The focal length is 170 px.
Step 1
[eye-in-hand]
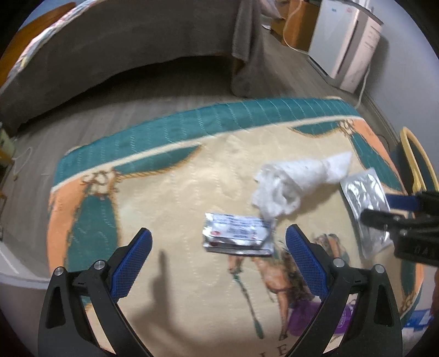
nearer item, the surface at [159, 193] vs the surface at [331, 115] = the surface at [159, 193]
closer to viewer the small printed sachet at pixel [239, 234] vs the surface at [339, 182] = the small printed sachet at pixel [239, 234]
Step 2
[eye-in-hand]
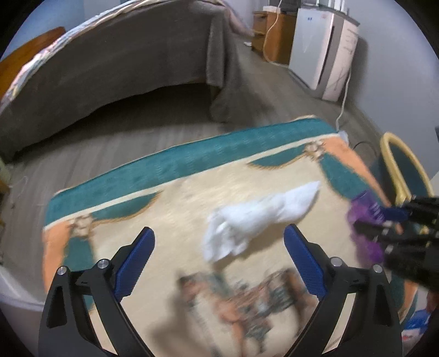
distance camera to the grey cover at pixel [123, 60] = 41cm
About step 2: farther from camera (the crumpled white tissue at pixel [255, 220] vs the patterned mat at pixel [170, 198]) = the patterned mat
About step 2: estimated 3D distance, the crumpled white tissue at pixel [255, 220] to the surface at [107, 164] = 57cm
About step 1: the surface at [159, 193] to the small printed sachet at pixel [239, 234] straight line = 8cm
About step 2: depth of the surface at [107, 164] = 51cm
